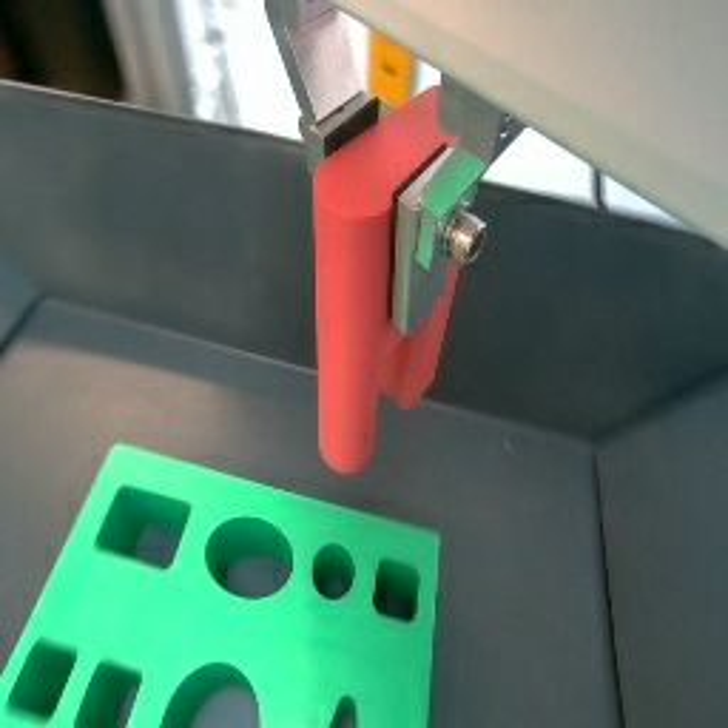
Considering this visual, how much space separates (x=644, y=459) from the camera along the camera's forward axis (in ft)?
1.124

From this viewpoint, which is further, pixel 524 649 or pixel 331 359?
pixel 524 649

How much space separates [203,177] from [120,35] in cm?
12.0

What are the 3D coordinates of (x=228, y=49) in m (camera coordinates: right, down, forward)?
(-0.125, -0.233, 0.434)

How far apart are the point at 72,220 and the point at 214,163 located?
6.09 inches

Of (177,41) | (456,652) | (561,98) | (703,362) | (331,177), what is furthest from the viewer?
(177,41)

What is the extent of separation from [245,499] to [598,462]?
0.289m

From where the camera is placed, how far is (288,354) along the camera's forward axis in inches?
16.24

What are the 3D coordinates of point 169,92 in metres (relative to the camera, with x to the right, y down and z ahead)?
(-0.168, -0.183, 0.396)

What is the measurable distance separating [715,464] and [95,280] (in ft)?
1.719

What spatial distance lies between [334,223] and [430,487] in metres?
0.277

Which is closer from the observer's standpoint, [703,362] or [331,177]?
[331,177]

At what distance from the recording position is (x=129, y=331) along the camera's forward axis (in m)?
0.429

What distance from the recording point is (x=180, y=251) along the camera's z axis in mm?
386

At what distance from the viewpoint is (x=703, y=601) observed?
0.276 meters

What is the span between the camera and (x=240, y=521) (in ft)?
0.963

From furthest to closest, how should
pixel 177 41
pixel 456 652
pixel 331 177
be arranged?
pixel 177 41 → pixel 456 652 → pixel 331 177

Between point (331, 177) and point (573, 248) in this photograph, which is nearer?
point (331, 177)

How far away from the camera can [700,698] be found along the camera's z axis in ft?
0.848

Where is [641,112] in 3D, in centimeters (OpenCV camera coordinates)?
(4.0, -2.7, 6.2)

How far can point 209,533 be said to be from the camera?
28.4 cm

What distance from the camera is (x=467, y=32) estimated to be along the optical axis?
0.074m

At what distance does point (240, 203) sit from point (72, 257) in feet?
0.610
